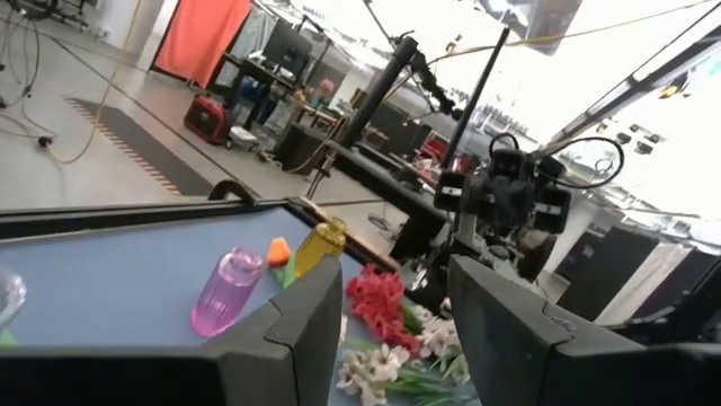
Input: Which is nearer to the camera, would you say: point (x=699, y=142) or point (x=492, y=166)?
Output: point (x=492, y=166)
Input: Pick the farther one: point (x=50, y=164) or point (x=506, y=106).
Output: point (x=506, y=106)
Input: What's the camera depth reading for point (x=394, y=115)?
Output: 4.12 metres
Input: the depth at point (x=185, y=29)?
Output: 4.86 metres
Input: Can you measure point (x=394, y=115) to point (x=506, y=106)?
Output: 1.18 metres
Input: Distance, point (x=261, y=74) to point (x=699, y=142)?
Output: 4.37 metres
